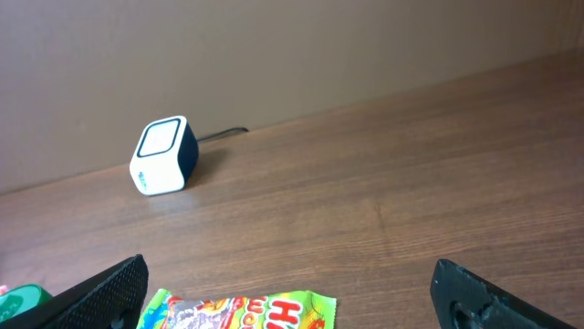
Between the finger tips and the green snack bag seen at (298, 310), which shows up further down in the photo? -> The green snack bag seen at (298, 310).
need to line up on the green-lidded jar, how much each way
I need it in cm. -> Left by 21.4 centimeters, down by 12.7 centimeters.
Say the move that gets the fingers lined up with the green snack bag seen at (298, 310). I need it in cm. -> Right by 0.7 centimeters, down by 13.4 centimeters.
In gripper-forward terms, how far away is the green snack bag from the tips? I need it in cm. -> 9.4 centimeters.
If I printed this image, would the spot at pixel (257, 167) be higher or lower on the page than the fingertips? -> Higher.
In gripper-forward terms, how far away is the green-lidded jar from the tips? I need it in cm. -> 10.0 centimeters.
